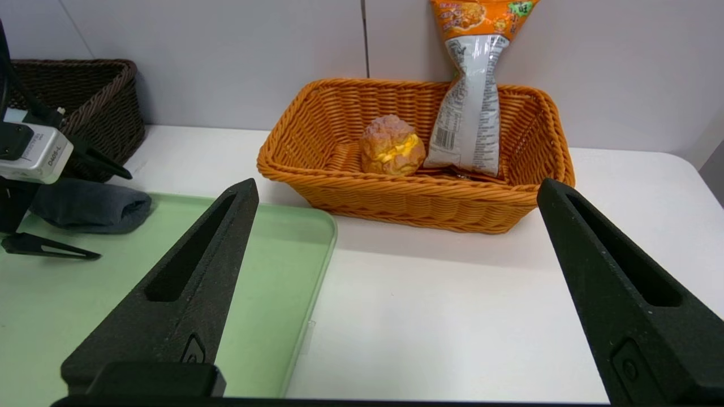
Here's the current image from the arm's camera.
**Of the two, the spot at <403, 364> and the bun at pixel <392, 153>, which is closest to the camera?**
The spot at <403, 364>.

